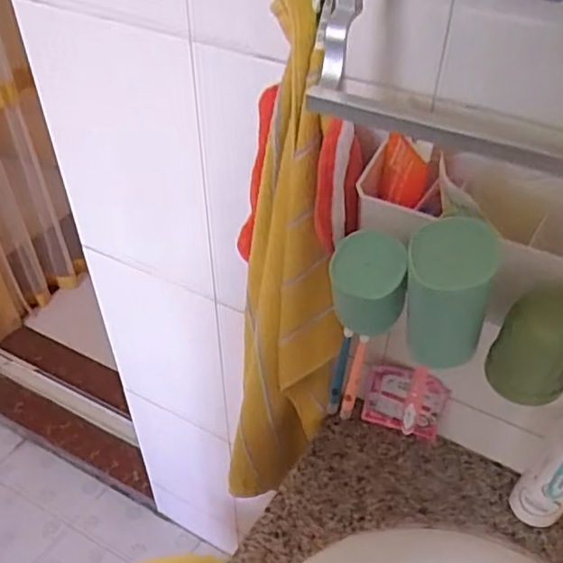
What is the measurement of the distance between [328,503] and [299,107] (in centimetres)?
42.7

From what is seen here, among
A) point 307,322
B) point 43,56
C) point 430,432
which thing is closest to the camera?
point 307,322

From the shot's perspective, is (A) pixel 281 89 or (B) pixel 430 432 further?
(B) pixel 430 432

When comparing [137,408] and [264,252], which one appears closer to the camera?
[264,252]

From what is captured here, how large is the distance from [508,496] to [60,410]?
1.348 meters

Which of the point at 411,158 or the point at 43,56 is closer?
the point at 411,158

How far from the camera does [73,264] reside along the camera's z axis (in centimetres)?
212.2

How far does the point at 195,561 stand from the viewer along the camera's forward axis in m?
0.989

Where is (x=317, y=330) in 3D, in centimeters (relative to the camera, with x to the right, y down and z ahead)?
(3.9, 6.0, 68.3)

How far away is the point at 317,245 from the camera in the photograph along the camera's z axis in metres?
0.618

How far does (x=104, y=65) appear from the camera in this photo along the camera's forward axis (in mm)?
802

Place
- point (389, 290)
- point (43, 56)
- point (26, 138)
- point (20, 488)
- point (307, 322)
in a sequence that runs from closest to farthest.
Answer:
1. point (389, 290)
2. point (307, 322)
3. point (43, 56)
4. point (20, 488)
5. point (26, 138)

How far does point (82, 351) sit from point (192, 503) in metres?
0.716

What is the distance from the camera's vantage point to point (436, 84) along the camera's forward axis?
1.855 feet

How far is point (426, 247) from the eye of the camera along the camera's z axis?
0.439 meters

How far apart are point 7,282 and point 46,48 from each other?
3.874 feet

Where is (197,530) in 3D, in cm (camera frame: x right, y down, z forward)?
(-20.8, 60.7, 138.8)

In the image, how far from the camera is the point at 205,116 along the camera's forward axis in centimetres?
81.8

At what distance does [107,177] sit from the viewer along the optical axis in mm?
1054

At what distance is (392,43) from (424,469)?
1.526 ft

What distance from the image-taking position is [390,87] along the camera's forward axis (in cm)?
56.4

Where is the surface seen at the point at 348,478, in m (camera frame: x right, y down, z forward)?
(0.082, 0.244, 0.715)

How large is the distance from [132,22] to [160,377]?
612 millimetres
